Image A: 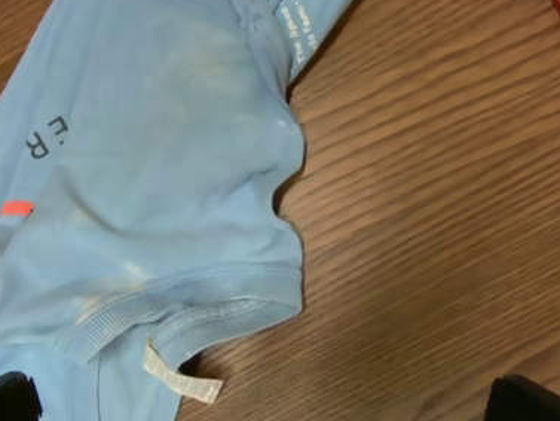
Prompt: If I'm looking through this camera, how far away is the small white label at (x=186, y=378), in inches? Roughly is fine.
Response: Along the camera's viewing axis, the small white label at (x=186, y=378) is 10 in out.

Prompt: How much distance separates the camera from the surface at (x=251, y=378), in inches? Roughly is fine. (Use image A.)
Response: The z-distance from the camera to the surface at (x=251, y=378) is 10 in.

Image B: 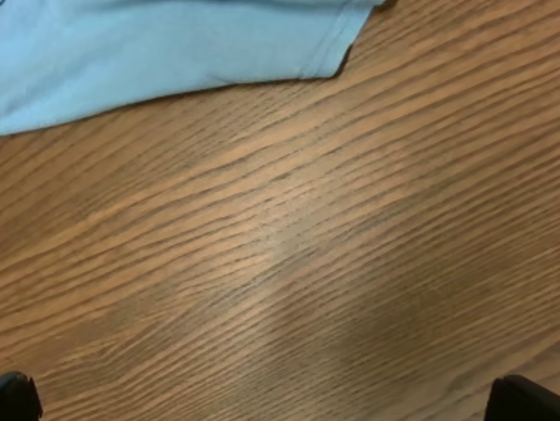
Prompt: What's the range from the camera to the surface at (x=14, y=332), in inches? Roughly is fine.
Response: The range from the camera to the surface at (x=14, y=332) is 11 in.

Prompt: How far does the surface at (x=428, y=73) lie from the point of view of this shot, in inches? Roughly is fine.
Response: As far as I can tell, the surface at (x=428, y=73) is 10 in from the camera.

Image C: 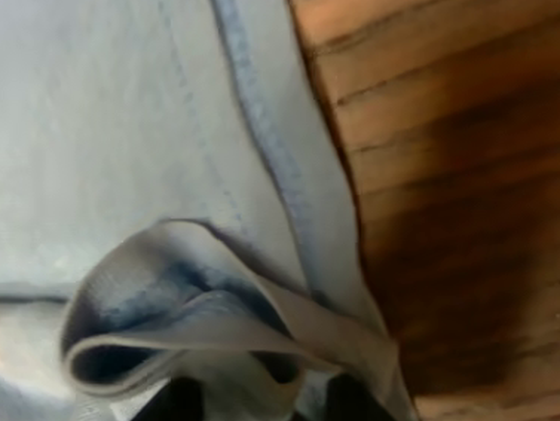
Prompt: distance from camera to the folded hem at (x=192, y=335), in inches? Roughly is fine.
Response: The folded hem at (x=192, y=335) appears at a camera distance of 4 in.

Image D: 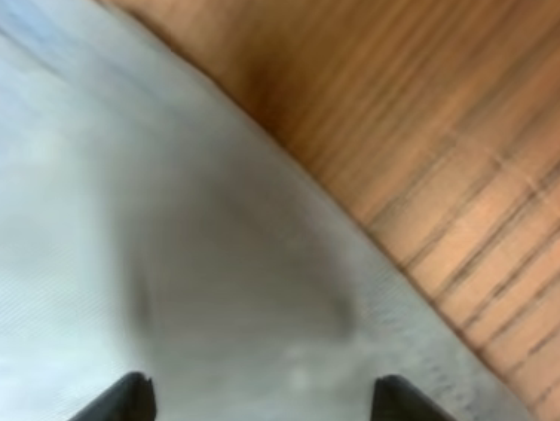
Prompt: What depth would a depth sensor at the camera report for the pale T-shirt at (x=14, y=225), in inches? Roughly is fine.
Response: As far as I can tell, the pale T-shirt at (x=14, y=225) is 4 in from the camera.

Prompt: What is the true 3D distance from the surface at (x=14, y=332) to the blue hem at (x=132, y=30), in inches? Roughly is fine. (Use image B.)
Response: The real-world distance between the surface at (x=14, y=332) and the blue hem at (x=132, y=30) is approximately 8 in.

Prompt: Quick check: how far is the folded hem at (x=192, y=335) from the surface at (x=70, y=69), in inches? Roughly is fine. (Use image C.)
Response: A straight line from the folded hem at (x=192, y=335) to the surface at (x=70, y=69) would be 2 in long.

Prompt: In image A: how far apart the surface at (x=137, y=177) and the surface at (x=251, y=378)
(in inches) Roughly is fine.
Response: A straight line from the surface at (x=137, y=177) to the surface at (x=251, y=378) would be 5 in long.

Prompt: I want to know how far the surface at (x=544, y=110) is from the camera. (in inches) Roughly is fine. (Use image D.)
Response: The estimated depth of the surface at (x=544, y=110) from the camera is 4 in.

